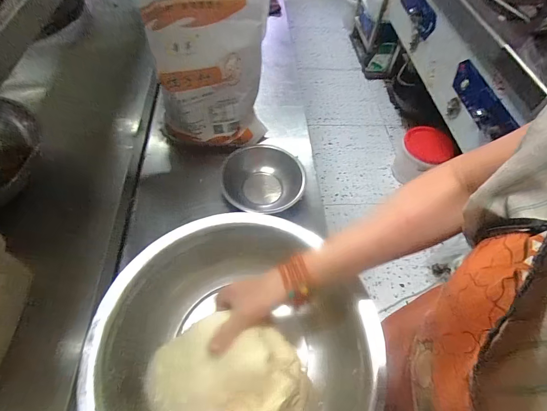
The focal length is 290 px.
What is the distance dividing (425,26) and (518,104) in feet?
2.11

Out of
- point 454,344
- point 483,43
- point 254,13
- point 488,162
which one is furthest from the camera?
point 483,43

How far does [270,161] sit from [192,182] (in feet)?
0.62

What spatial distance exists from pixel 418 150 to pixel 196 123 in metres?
1.31

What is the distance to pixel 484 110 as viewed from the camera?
3.585 ft

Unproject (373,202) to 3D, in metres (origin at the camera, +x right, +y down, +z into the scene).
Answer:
(0.545, -0.015, 1.603)

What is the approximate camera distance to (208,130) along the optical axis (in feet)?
2.17

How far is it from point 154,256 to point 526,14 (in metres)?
1.73

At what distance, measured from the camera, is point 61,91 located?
73.9cm

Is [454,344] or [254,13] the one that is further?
[254,13]

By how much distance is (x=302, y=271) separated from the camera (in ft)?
1.06

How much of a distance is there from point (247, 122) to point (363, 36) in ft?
6.29

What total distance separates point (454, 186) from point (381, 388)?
269mm

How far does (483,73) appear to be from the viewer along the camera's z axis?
1128 mm

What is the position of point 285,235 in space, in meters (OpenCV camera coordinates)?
(0.021, 0.052, 0.512)

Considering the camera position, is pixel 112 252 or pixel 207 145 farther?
pixel 207 145

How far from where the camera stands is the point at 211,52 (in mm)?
555

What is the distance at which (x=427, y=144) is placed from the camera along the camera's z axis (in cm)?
155.1

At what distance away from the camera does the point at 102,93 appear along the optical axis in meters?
0.78

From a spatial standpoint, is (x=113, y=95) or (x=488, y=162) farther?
(x=113, y=95)

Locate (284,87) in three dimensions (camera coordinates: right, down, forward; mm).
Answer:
(36, -370, 921)

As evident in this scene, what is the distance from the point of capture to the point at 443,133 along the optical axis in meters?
1.56

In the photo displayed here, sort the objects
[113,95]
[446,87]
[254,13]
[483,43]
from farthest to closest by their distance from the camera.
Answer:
[446,87]
[483,43]
[113,95]
[254,13]
